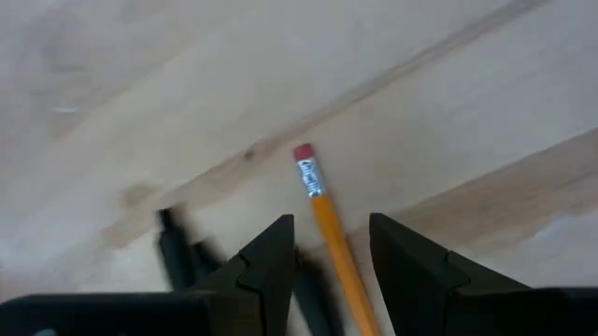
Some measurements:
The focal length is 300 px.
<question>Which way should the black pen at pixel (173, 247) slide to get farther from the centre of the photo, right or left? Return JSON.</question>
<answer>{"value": "left"}</answer>
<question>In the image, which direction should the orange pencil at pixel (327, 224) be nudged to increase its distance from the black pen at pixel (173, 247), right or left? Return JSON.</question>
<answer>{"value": "right"}</answer>
